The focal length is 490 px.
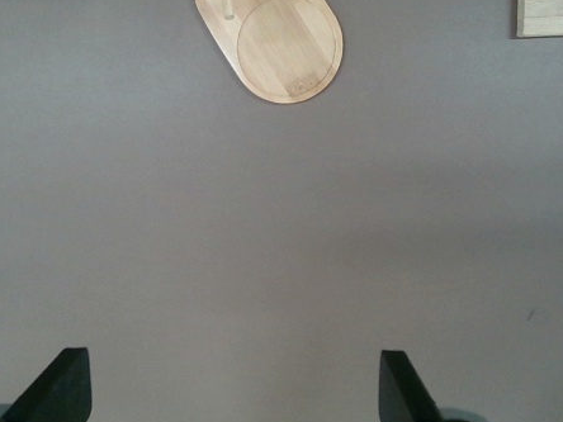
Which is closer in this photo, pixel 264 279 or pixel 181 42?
pixel 181 42

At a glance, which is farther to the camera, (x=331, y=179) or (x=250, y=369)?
(x=250, y=369)

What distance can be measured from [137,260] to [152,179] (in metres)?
0.112

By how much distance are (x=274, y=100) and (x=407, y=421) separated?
0.521m

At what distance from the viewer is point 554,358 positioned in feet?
2.244

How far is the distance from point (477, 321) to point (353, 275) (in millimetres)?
180

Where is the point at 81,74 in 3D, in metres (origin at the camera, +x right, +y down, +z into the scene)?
(-0.253, -0.174, 0.607)

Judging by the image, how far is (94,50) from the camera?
601 millimetres

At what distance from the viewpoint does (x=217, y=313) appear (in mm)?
670

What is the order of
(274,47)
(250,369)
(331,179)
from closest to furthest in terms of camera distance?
(274,47) → (331,179) → (250,369)

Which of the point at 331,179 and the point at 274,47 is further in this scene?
the point at 331,179

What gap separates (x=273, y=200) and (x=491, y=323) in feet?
1.110

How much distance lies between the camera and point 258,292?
664mm

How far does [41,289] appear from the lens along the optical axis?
662 mm

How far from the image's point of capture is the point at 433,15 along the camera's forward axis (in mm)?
597

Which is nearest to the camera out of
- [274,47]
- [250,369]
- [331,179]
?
[274,47]

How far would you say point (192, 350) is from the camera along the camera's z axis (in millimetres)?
681

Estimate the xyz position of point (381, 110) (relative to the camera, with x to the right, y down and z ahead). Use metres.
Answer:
(0.125, -0.126, 0.619)

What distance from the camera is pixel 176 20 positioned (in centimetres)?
59.6

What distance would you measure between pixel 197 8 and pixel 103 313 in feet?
1.386

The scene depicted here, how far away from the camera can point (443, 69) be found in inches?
23.98

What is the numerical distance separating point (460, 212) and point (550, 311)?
0.186m

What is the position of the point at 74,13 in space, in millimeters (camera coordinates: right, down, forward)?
(-259, -247, 593)
